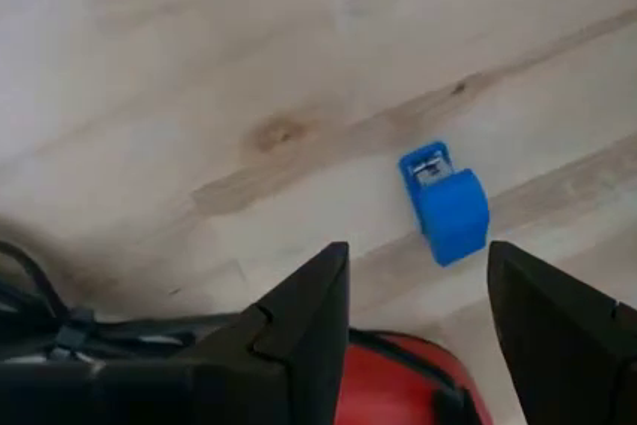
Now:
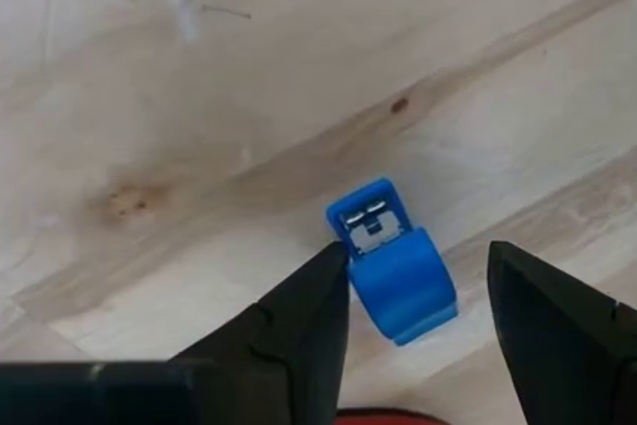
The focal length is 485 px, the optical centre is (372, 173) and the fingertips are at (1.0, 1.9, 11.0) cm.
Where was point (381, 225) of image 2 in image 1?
[439, 170]
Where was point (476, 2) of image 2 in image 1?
[518, 23]
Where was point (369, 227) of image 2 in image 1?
[430, 171]
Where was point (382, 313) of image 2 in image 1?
[434, 235]
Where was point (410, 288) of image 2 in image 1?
[456, 218]
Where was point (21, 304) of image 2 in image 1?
[195, 200]
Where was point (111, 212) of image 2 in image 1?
[267, 140]
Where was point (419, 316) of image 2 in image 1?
[461, 241]
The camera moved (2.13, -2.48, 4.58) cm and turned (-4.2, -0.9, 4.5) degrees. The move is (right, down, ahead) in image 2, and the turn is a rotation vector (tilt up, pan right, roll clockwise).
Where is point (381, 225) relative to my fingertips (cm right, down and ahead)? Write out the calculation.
Match in image 1: (439, 170)
Lens distortion: small
With the camera's turn undone = (439, 170) rotated by (4.2, 0.9, -4.5) degrees = (445, 129)
Shift in y = 129 - 225 = -96 px
Pixels from centre = 129 - 173 = -44 px
Depth = (focal length * move down - pixels from centre * move ahead) / shift = (485 * (-2.48) - (-44) * 4.58) / (-96) = (-1202.8 - (-201.52)) / (-96) = -1001.28 / (-96) = 10.4 cm
Right of the camera = (x - centre x) * depth / focal length = (381 - 372) * 10.4 / 485 = 0.2 cm
Down from the camera = (y - centre y) * depth / focal length = (225 - 173) * 10.4 / 485 = 1.1 cm
Offset = (right, down, depth) - fingertips = (0.2, 1.1, 10.4) - (1.0, 1.9, 11.0) = (-0.8, -0.8, -0.6) cm
Is that point where the fingertips would close? yes
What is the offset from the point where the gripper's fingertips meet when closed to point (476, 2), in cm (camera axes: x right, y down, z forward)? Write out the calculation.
Match in image 1: (518, 23)
Lens distortion: small
With the camera's turn undone = (518, 23) rotated by (4.2, 0.9, -4.5) degrees = (516, -30)
Shift in x = 516 - 476 = 40 px
Pixels from centre = 516 - 372 = 144 px
Depth = (focal length * move right - pixels from centre * move ahead) / shift = (485 * 2.13 - 144 * 4.58) / 40 = (1033.05 - 659.52) / 40 = 373.53 / 40 = 9.3 cm
Right of the camera = (x - centre x) * depth / focal length = (476 - 372) * 9.3 / 485 = 2.0 cm
Down from the camera = (y - centre y) * depth / focal length = (2 - 173) * 9.3 / 485 = -3.3 cm
Offset = (right, down, depth) - fingertips = (2.0, -3.3, 9.3) - (1.0, 1.9, 11.0) = (1.0, -5.2, -1.7) cm
Is that point where the fingertips would close? no
